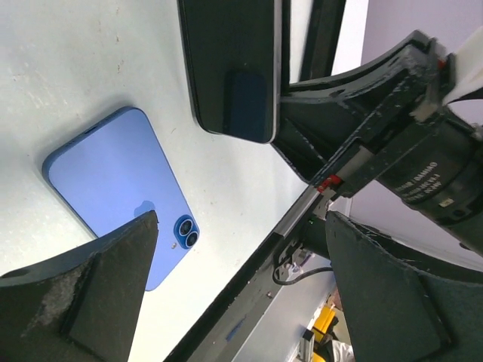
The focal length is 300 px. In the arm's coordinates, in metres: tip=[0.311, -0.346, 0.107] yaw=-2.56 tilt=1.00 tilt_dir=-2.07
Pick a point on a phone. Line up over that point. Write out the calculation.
Phone: at (111, 173)
Going straight down, the gripper lands at: (128, 172)
Error right in the picture ≈ -0.012 m
Error up in the picture ≈ 0.003 m
Picture right, in the arm's axes = (cos(yaw), sin(yaw)) = (cos(-2.56), sin(-2.56)) = (-0.836, -0.549)
Picture up, in the arm's axes = (-sin(yaw), cos(yaw)) = (0.549, -0.836)
Move = error right × picture right + error up × picture up = -0.012 × (-0.836, -0.549) + 0.003 × (0.549, -0.836) = (0.012, 0.004) m
New position = tip + move = (0.311, -0.346) + (0.012, 0.004) = (0.323, -0.342) m
Distance to move = √(0.012² + 0.004²) = 0.013 m
Lined up to begin with (within 0.02 m)? 0.013 < 0.02, so yes
